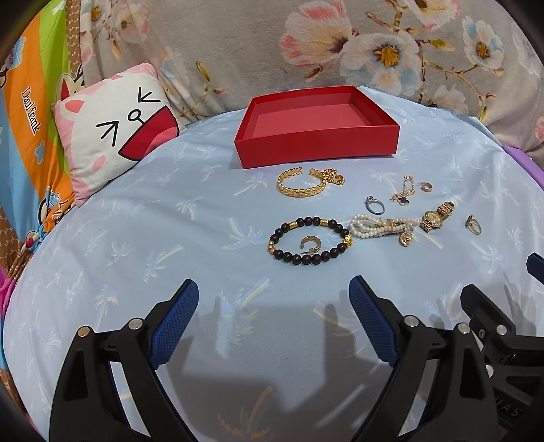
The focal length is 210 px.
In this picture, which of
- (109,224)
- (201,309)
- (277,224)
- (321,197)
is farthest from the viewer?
(109,224)

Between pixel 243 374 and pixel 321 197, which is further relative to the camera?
pixel 321 197

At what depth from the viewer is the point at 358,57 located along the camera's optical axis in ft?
1.168

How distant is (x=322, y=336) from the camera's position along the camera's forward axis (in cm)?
11.9

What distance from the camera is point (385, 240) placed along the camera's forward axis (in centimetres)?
17.0

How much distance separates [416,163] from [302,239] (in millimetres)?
230

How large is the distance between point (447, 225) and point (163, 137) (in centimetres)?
59.7

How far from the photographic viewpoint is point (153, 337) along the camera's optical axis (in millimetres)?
62

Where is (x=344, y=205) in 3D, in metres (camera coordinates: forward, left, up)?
(0.214, -0.078, 0.017)

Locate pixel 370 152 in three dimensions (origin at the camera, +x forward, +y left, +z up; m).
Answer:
(0.271, -0.143, 0.100)

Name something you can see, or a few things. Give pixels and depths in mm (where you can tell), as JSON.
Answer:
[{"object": "silver ring", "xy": [374, 206]}, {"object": "gold watch", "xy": [437, 216], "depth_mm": 171}, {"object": "pearl bracelet", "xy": [384, 226]}, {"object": "floral blanket", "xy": [340, 44]}, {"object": "dark bead bracelet", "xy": [309, 240]}, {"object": "cartoon cat pillow", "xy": [116, 133], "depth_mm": 367}]

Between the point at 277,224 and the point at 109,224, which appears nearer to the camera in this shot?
the point at 277,224

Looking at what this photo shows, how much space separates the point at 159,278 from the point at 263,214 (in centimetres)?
12.6

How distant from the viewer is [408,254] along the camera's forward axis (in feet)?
0.504

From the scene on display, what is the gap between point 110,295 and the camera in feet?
0.526

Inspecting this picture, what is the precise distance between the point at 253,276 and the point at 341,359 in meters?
0.093

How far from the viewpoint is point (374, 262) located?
0.511 ft

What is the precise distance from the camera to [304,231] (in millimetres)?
195
